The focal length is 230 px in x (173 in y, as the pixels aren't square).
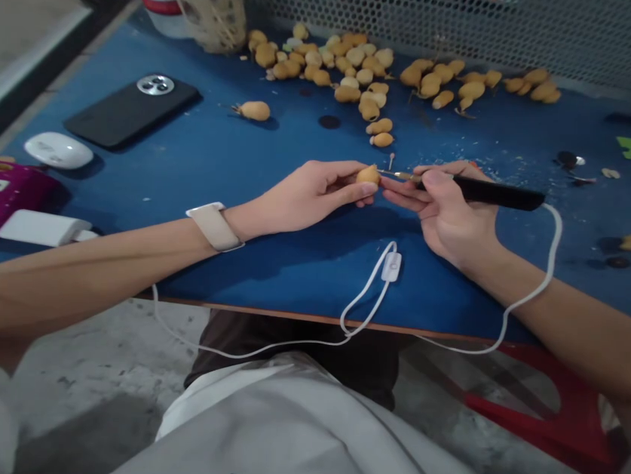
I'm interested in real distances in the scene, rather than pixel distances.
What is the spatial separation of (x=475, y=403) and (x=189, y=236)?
1.362 meters

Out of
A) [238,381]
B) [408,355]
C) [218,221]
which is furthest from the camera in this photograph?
[408,355]

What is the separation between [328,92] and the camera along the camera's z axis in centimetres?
36.4

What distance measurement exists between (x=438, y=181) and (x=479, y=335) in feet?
0.760

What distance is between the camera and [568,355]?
0.739ft

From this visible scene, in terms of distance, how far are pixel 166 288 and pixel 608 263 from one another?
54.3cm

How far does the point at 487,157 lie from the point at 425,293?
28.9 centimetres

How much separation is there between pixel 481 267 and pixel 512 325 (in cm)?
11.6

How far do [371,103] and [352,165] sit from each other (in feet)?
0.633

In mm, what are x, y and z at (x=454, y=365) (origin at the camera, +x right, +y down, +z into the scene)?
(612, 751, 1008)

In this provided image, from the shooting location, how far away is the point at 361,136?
13.18 inches

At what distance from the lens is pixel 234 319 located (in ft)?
1.446

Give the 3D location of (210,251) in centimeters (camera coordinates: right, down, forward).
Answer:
(-9.6, 1.7, 21.7)

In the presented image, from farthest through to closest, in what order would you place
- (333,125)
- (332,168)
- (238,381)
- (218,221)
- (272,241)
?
(238,381), (333,125), (272,241), (332,168), (218,221)

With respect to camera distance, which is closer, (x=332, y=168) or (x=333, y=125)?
(x=332, y=168)

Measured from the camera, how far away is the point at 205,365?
42.8 centimetres

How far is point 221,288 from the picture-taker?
0.808ft

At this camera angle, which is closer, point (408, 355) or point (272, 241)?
point (272, 241)

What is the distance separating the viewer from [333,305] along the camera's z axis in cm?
25.2

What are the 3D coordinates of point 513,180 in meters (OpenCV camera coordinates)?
(0.287, -0.108, 0.337)

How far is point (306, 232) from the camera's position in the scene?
27.2 cm

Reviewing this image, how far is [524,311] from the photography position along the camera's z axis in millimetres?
241
